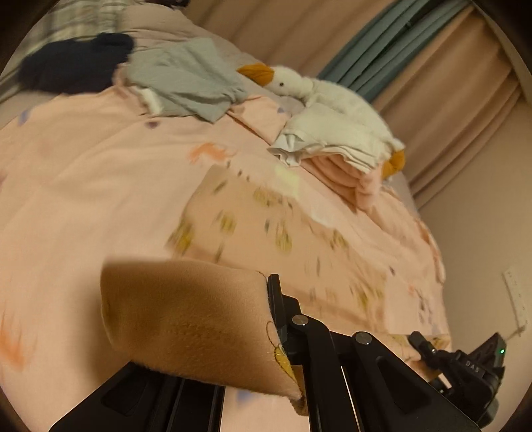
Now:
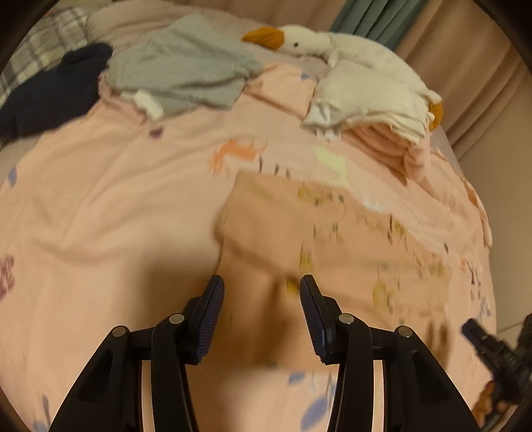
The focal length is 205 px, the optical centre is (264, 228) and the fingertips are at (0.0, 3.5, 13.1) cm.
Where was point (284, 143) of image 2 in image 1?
[250, 155]
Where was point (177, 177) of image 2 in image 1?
[161, 158]
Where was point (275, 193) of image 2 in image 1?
[235, 189]
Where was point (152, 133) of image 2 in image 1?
[149, 123]
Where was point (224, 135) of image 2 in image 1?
[204, 139]
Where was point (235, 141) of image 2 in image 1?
[212, 144]
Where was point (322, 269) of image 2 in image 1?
[265, 254]
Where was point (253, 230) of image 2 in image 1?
[212, 210]
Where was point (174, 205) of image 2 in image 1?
[154, 176]
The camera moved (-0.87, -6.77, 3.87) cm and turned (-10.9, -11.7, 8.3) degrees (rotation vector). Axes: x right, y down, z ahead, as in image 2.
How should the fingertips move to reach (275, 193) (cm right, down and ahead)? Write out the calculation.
Match in image 1: (235, 189)
Lens distortion: small
Corrected for the turn = (235, 189) rotated by (10.9, 11.7, -8.3) degrees = (268, 149)
Disparity in y = 149 - 193 = -44 px
Pixels from centre = 149 - 228 = -79 px
Depth = (focal length * move down - pixels from centre * move ahead) / disparity = (205 * (-6.77) - (-79) * 3.87) / (-44) = (-1387.85 - (-305.73)) / (-44) = -1082.12 / (-44) = 24.6 cm
Right of the camera = (x - centre x) * depth / focal length = (275 - 264) * 24.6 / 205 = 1.3 cm
Down from the camera = (y - centre y) * depth / focal length = (193 - 228) * 24.6 / 205 = -4.2 cm
Offset = (right, down, depth) - fingertips = (1.3, -4.2, 24.6) - (0.0, 3.5, 13.1) = (1.3, -7.7, 11.5) cm
Would the fingertips close on that exact spot? no
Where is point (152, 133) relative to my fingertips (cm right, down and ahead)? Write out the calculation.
Match in image 1: (149, 123)
Lens distortion: too large to triangulate
Depth by eye ~ 23.1 cm
Right of the camera ~ -15.6 cm
Down from the camera ~ -13.1 cm
Offset = (right, down, depth) - fingertips = (-15.6, -13.1, 23.1) - (0.0, 3.5, 13.1) = (-15.6, -16.6, 10.0) cm
Would the fingertips close on that exact spot? no
